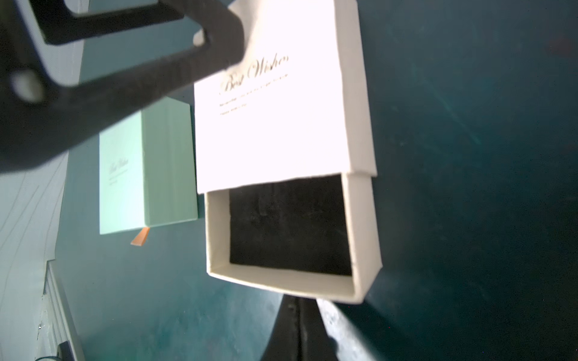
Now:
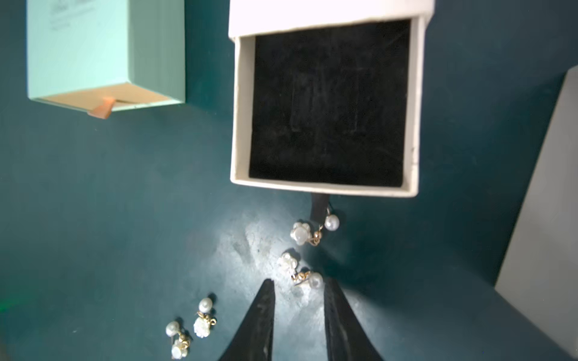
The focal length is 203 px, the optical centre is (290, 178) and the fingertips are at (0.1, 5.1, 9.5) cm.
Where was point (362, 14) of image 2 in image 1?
[291, 175]
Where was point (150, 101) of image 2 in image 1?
[172, 224]
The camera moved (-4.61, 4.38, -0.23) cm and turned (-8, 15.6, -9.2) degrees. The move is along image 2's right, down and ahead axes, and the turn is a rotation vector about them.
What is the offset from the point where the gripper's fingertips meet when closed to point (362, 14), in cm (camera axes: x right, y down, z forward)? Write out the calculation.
In image 1: (291, 175)
Lens distortion: small
Corrected for the turn = (291, 175) rotated by (8, -15.6, 9.2) degrees = (237, 141)
Shift in y = 141 − 14 = 127 px
Pixels from centre = 141 − 178 = -37 px
Depth = (focal length × move down − pixels from centre × move ahead) / shift = (203 × 4.38 − (-37) × (-0.23)) / 127 = (889.14 − 8.51) / 127 = 880.63 / 127 = 6.9 cm
Right of the camera ≈ 2.4 cm
Down from the camera ≈ -5.2 cm
From the fingertips = (right, down, depth) − fingertips = (2.4, -5.2, 6.9) − (0.1, 5.1, 9.5) = (2.3, -10.3, -2.6) cm
If I closed now, would that point be between the fingertips? no
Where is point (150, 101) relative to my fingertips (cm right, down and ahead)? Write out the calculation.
In image 1: (172, 224)
Lens distortion: small, but non-square pixels can throw off triangulation
Depth by eye ≈ 14.0 cm
Right of the camera ≈ -9.7 cm
Down from the camera ≈ -5.0 cm
From the fingertips = (right, down, depth) − fingertips = (-9.7, -5.0, 14.0) − (0.1, 5.1, 9.5) = (-9.8, -10.1, 4.5) cm
If I closed now, would that point be between the fingertips? no
